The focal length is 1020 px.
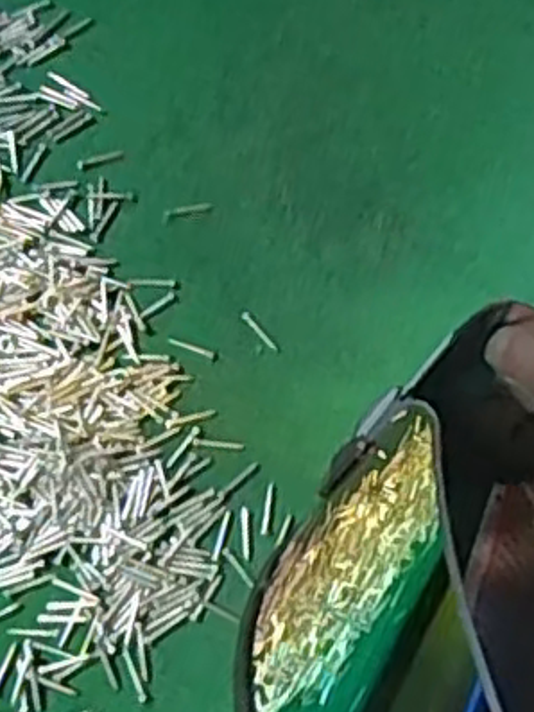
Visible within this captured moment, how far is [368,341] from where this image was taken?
25.6 cm

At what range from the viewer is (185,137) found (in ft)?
0.892

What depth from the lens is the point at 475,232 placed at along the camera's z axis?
26.7 centimetres

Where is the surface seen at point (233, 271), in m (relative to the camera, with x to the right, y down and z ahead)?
(-0.009, -0.022, 0.261)

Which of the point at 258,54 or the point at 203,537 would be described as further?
the point at 258,54

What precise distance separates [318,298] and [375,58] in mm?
74

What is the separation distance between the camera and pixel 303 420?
250 millimetres

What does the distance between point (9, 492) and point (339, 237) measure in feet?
0.341

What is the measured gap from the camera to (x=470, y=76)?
0.920 feet

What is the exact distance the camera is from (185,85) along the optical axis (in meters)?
0.276

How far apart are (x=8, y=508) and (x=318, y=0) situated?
163 millimetres

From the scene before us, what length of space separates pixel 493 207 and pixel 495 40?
5.2 centimetres

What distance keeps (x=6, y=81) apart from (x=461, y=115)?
0.125m

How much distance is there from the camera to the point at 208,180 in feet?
0.881

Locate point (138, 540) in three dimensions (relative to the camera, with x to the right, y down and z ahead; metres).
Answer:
(-0.030, 0.042, 0.239)

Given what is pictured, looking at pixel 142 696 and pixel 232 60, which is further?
pixel 232 60

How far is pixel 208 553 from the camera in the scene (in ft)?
0.789

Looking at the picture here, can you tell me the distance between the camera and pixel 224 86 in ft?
0.910

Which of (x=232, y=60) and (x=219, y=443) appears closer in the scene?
(x=219, y=443)

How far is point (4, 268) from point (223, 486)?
78mm

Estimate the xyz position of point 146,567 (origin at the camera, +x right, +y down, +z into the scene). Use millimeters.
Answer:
(-28, 48, 238)
